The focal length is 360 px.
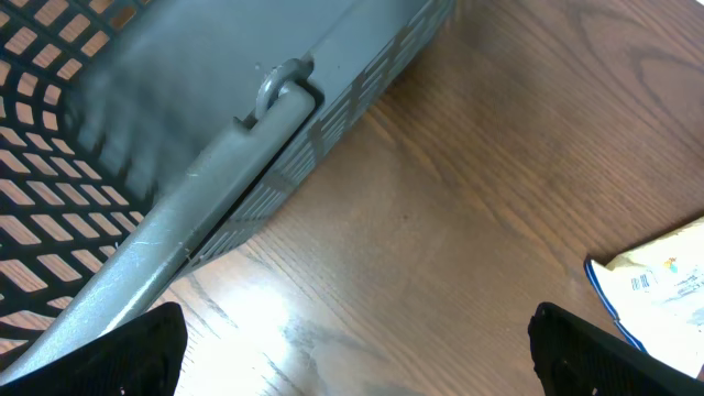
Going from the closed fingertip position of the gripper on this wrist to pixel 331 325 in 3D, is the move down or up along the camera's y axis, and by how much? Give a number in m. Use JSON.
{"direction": "down", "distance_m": 0.092}

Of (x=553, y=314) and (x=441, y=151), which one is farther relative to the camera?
(x=441, y=151)

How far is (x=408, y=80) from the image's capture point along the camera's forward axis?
382mm

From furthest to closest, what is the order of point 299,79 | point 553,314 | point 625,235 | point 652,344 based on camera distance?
point 625,235 → point 652,344 → point 299,79 → point 553,314

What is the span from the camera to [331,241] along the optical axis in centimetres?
36.4

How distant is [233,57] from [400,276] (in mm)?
288

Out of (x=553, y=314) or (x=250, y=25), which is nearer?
(x=553, y=314)

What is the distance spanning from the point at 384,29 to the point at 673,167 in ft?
1.341

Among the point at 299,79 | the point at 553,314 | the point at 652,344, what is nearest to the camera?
the point at 553,314

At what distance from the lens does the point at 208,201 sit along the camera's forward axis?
0.137m

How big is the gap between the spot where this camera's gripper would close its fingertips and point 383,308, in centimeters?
27.9

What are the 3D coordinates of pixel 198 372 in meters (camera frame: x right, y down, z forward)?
(-0.151, 0.169, 0.345)

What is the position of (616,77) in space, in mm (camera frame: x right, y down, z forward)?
(292, -135, 393)

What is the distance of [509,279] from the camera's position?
0.371 metres

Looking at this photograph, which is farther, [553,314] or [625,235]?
[625,235]

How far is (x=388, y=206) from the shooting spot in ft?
1.214

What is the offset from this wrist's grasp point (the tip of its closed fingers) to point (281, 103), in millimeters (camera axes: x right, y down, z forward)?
(-29, -72, 50)

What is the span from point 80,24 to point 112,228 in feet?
0.710

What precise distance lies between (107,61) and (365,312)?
1.226 ft

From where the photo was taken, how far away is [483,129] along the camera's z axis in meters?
0.382

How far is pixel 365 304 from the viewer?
0.361 metres

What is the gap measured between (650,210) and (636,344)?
14.4cm

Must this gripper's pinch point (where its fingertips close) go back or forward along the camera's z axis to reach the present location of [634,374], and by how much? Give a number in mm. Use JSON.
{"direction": "back", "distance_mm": 35}

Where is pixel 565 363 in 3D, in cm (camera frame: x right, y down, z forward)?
(4.6, 3.6, 7.6)

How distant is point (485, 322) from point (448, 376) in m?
0.067

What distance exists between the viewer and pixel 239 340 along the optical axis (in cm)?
35.0

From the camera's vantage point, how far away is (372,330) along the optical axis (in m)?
0.359
